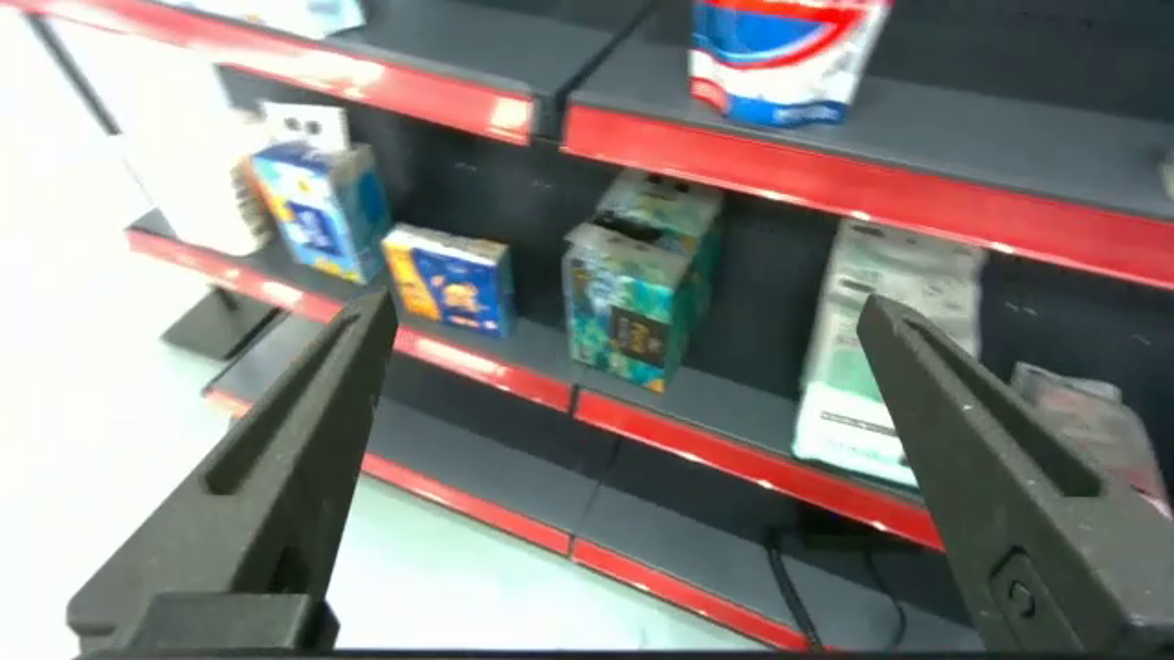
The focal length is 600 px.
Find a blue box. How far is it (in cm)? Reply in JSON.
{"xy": [309, 198], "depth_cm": 80.5}
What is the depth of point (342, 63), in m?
0.547
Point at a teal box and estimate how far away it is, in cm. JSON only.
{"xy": [639, 281], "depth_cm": 64.2}
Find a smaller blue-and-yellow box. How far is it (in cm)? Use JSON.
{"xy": [446, 281], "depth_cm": 77.4}
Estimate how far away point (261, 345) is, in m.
1.295
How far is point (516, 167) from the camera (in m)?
0.908
